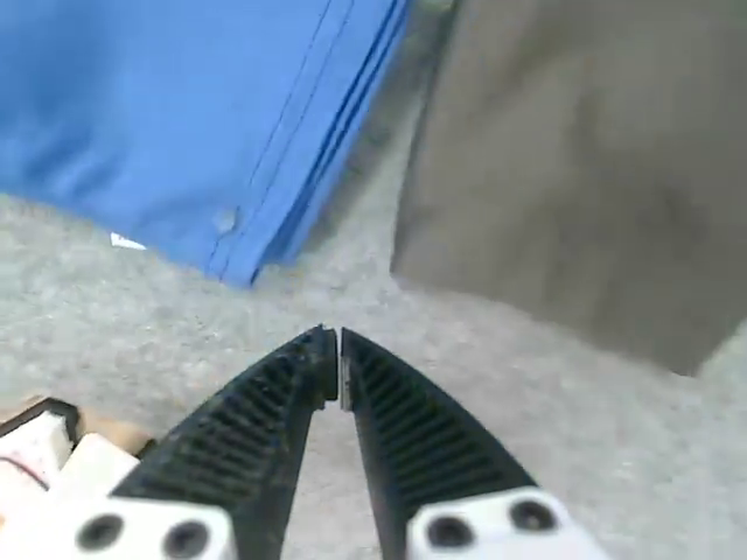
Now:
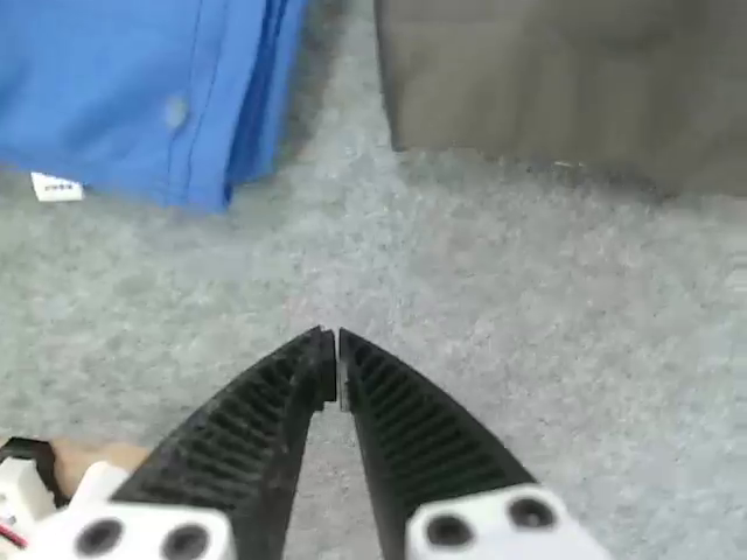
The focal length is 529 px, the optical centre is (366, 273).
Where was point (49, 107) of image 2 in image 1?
[133, 189]
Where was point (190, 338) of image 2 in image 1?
[200, 360]
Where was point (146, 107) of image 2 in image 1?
[205, 204]
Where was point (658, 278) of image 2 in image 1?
[591, 405]
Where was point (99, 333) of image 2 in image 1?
[133, 340]
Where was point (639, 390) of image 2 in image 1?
[551, 484]
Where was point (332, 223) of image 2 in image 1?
[329, 303]
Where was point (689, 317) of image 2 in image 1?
[609, 441]
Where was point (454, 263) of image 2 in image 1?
[423, 354]
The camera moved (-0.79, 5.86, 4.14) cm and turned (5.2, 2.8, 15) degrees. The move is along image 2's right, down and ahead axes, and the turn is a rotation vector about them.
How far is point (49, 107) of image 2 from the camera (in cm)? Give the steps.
In image 1: (133, 189)
Lens distortion: small
With the camera's turn undone = (133, 189) rotated by (-5.2, -2.8, -15) degrees = (95, 303)
Shift in y = 303 - 107 = 196 px
Pixels from centre = 303 - 273 = 30 px
Depth = (focal length * move down - pixels from centre * move ahead) / shift = (529 * 5.86 - 30 * 4.14) / 196 = (3099.94 - 124.2) / 196 = 2975.74 / 196 = 15.2 cm
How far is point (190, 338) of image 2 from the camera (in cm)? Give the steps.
In image 1: (200, 360)
Lens distortion: small
With the camera's turn undone = (200, 360) rotated by (-5.2, -2.8, -15) degrees = (203, 457)
Shift in y = 457 - 338 = 119 px
Pixels from centre = 457 - 273 = 184 px
Depth = (focal length * move down - pixels from centre * move ahead) / shift = (529 * 5.86 - 184 * 4.14) / 119 = (3099.94 - 761.76) / 119 = 2338.18 / 119 = 19.6 cm
